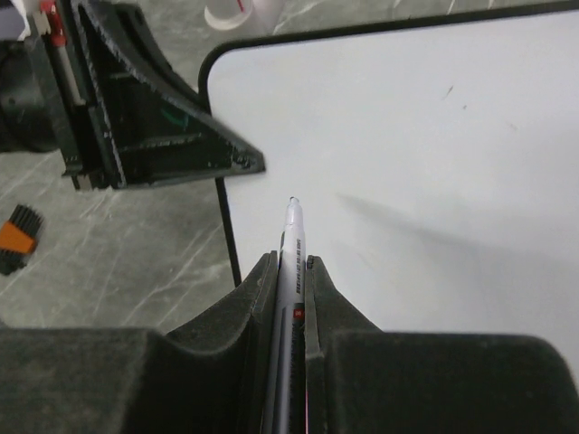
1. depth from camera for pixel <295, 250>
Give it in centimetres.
14.6 centimetres
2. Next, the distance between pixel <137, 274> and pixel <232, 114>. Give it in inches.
9.9 inches
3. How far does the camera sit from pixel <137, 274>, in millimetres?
417 millimetres
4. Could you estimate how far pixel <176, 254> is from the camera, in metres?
0.414 metres
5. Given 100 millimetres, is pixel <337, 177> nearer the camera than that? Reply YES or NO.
NO
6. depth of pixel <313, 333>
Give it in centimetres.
7.7 centimetres
